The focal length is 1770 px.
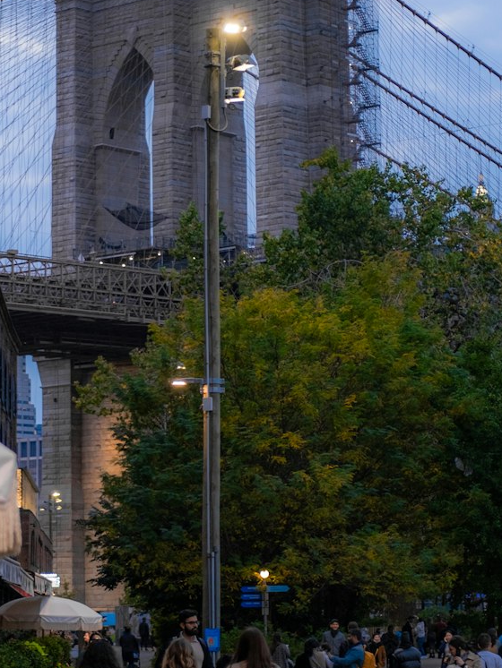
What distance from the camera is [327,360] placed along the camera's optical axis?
42968 mm

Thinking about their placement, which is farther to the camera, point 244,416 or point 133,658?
point 133,658

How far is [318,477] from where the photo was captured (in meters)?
39.2

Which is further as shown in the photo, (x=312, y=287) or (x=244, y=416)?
(x=312, y=287)

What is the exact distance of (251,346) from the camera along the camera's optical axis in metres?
41.8

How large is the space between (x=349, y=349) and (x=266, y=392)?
117 inches

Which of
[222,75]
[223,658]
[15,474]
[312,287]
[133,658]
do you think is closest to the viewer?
[15,474]

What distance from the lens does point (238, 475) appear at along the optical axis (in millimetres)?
40161

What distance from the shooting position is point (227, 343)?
4220 cm

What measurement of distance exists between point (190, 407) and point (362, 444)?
430 centimetres

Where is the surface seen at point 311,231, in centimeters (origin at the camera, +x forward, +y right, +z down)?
(6271, 213, -361)

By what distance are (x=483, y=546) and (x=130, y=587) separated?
9.88m

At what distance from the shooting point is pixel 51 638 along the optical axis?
33799 mm

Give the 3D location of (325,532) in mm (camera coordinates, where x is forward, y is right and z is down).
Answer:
(40790, 1723, 4568)

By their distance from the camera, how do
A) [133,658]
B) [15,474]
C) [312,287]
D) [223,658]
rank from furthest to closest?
[312,287], [133,658], [223,658], [15,474]

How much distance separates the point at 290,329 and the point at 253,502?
4.85m

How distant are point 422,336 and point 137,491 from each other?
28.9 ft

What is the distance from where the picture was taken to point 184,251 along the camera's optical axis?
232 ft

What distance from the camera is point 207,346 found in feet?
98.3

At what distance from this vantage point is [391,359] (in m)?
43.5

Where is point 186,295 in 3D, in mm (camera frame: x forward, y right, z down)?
(60426, -2183, -1328)

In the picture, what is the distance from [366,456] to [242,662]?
99.9 ft
